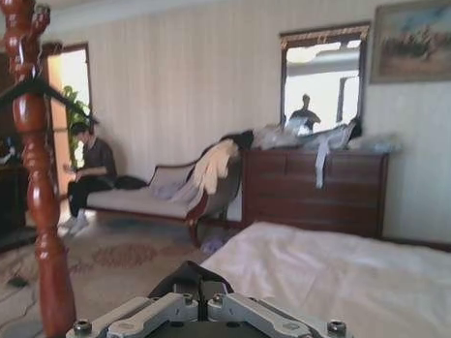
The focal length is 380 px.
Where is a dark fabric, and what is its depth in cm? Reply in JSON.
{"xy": [88, 184], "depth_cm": 408.8}
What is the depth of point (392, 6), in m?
3.017
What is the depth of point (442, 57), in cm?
292.3
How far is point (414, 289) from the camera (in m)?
1.190
